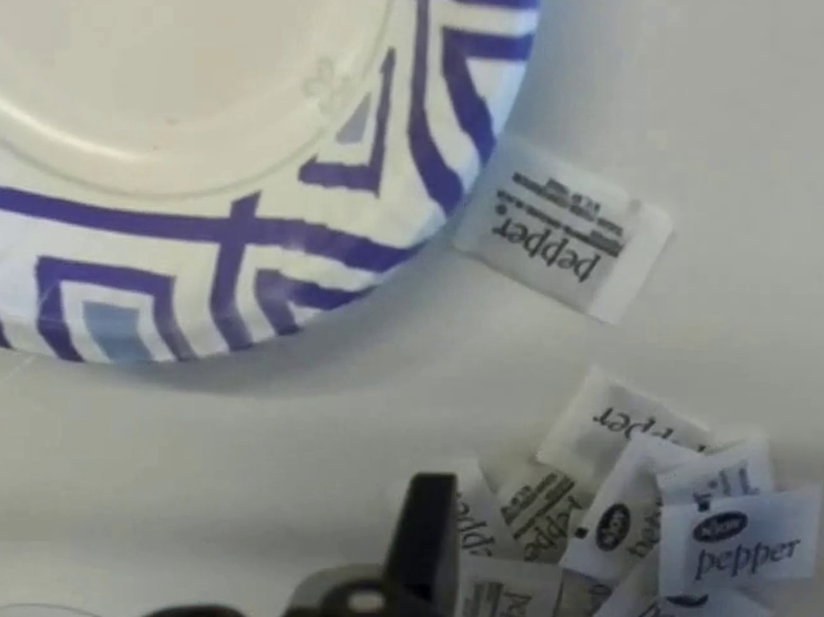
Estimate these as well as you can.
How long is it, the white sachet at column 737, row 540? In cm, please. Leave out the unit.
3.7
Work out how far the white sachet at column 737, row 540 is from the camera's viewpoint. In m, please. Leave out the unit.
0.218
